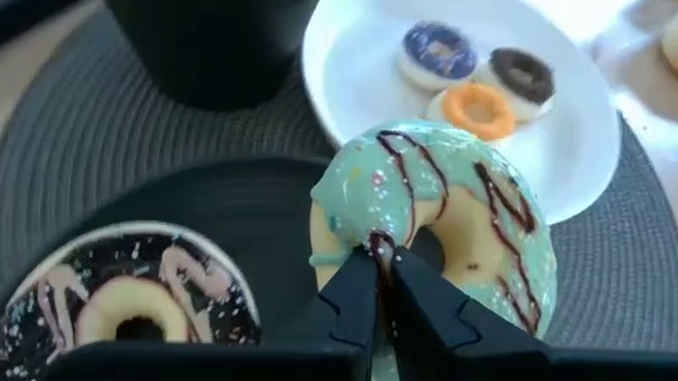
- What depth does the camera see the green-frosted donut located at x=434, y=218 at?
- The distance from the camera to the green-frosted donut located at x=434, y=218 is 11.9 cm.
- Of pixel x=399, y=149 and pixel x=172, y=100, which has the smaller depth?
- When pixel x=399, y=149 and pixel x=172, y=100 are compared by distance to the camera, the closer is pixel x=399, y=149.
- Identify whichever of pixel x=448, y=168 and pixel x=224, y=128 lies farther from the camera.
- Comparing pixel x=448, y=168 with pixel x=224, y=128, the object at greater depth is pixel x=224, y=128.
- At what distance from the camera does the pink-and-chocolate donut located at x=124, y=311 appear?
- The distance between the lens and the pink-and-chocolate donut located at x=124, y=311 is 13.7 cm.
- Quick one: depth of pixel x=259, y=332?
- The image puts pixel x=259, y=332 at a depth of 14.3 cm.
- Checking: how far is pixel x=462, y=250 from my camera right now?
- Pixel x=462, y=250 sits 11.9 cm from the camera.
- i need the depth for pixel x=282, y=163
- Along the camera's viewing axis, pixel x=282, y=163 is 18.9 cm out.
